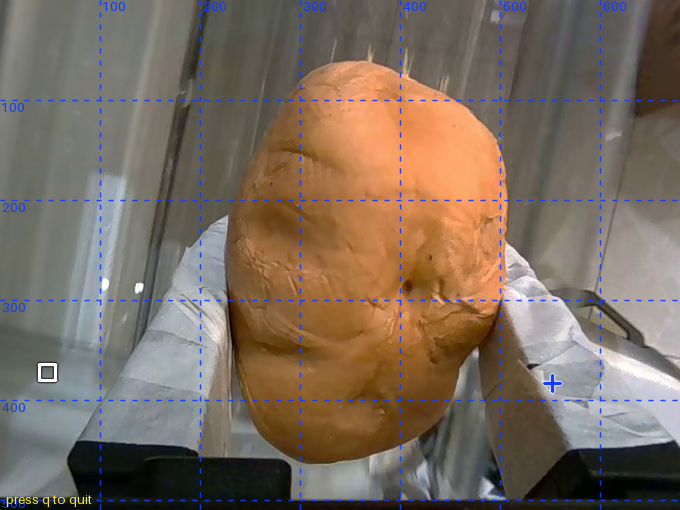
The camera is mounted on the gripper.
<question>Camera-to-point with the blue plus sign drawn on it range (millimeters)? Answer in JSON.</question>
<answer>{"answer_mm": 98}</answer>
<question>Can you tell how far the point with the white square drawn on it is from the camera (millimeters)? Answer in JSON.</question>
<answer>{"answer_mm": 304}</answer>
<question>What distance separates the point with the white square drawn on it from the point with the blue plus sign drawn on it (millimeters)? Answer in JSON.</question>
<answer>{"answer_mm": 325}</answer>
